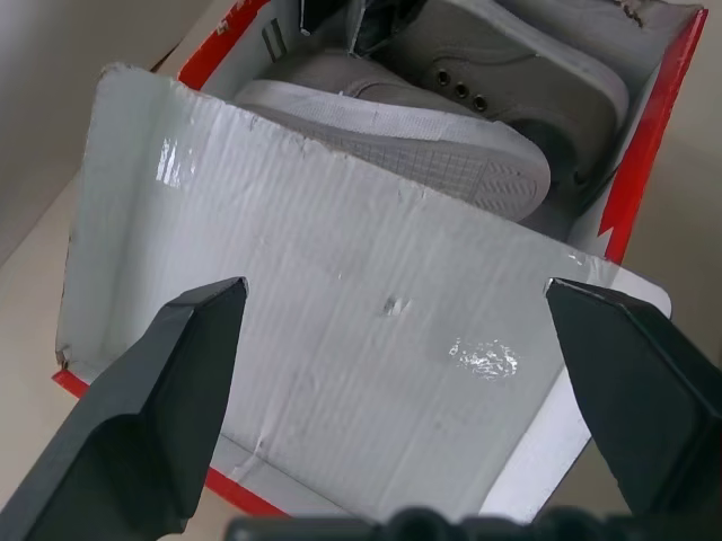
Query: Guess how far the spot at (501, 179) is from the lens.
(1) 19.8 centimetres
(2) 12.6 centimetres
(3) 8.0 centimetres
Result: (1) 19.8 centimetres
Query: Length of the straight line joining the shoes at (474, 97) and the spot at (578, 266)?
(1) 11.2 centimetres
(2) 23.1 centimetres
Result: (1) 11.2 centimetres
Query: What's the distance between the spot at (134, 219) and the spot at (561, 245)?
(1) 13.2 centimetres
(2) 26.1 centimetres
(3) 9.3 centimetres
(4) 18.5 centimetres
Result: (4) 18.5 centimetres
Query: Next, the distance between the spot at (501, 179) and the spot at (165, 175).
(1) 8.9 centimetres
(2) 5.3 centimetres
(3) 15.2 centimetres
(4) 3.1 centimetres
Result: (3) 15.2 centimetres
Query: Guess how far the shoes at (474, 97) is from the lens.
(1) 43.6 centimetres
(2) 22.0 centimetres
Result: (2) 22.0 centimetres
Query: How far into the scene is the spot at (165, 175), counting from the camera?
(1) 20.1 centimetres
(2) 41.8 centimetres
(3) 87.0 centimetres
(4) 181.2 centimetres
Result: (1) 20.1 centimetres
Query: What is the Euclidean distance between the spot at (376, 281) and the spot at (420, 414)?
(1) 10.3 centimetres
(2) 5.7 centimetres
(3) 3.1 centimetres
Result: (2) 5.7 centimetres
